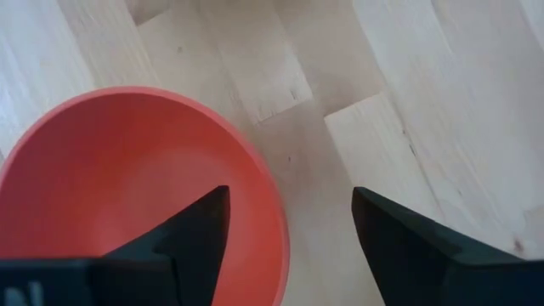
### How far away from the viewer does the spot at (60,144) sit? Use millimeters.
142 mm

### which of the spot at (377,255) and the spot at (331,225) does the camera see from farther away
the spot at (331,225)

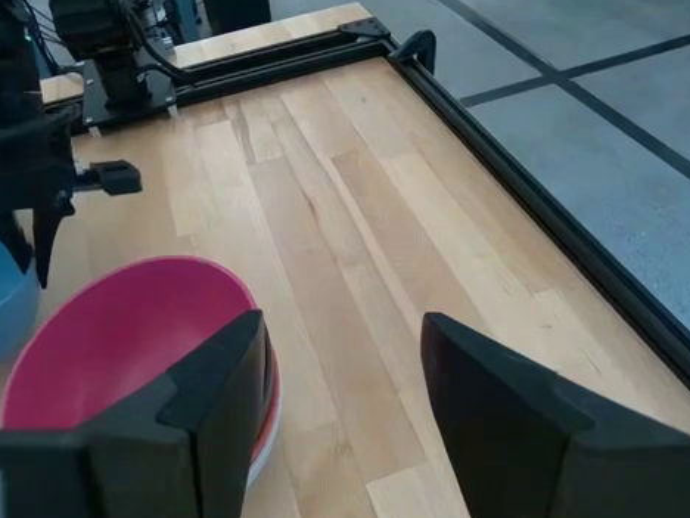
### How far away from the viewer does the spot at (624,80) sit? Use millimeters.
2151 mm

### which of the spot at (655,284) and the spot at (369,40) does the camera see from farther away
the spot at (655,284)

